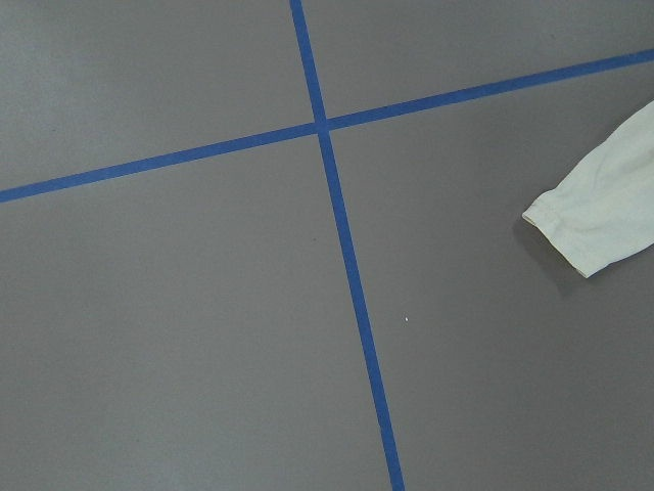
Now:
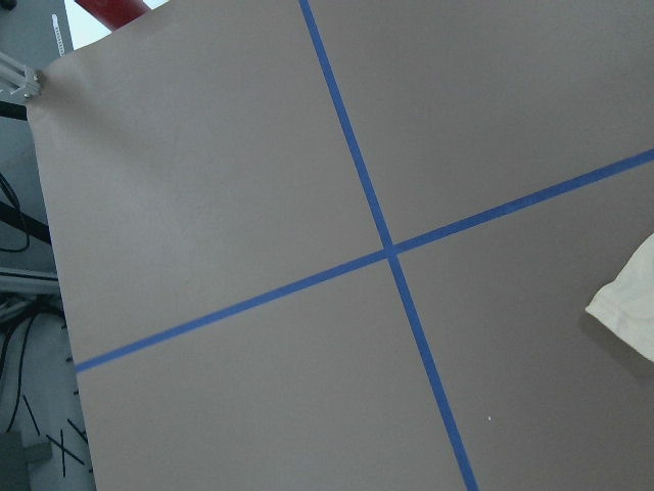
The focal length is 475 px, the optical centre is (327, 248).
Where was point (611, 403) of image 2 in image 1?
[531, 313]
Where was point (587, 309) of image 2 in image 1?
[524, 214]
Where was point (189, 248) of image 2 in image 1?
[61, 85]
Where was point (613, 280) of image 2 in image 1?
[555, 187]
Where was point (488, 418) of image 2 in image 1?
[406, 321]
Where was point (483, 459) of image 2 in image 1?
[394, 364]
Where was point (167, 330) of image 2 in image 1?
[19, 188]
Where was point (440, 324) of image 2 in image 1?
[368, 215]
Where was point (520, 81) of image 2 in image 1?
out of view
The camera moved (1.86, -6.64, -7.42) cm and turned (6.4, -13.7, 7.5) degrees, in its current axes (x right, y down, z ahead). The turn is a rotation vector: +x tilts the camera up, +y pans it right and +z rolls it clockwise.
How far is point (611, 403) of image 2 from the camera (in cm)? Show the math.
In image 1: (531, 313)
Lens distortion: small
Without the rotation = (531, 313) rotated by (-6.4, 13.7, -7.5) degrees = (703, 342)
Parallax in x = 703 - 611 = 92 px
Pixels from centre = 703 - 327 = 376 px
Depth = (focal length * move right - pixels from centre * move ahead) / parallax = (475 * 1.86 - 376 * (-7.42)) / 92 = (883.5 - (-2789.92)) / 92 = 3673.42 / 92 = 39.9 cm
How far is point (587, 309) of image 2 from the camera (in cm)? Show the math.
In image 1: (524, 214)
Lens distortion: small
Without the rotation = (524, 214) rotated by (-6.4, 13.7, -7.5) degrees = (669, 229)
Parallax in x = 669 - 587 = 82 px
Pixels from centre = 669 - 327 = 342 px
Depth = (focal length * move right - pixels from centre * move ahead) / parallax = (475 * 1.86 - 342 * (-7.42)) / 82 = (883.5 - (-2537.64)) / 82 = 3421.14 / 82 = 41.7 cm
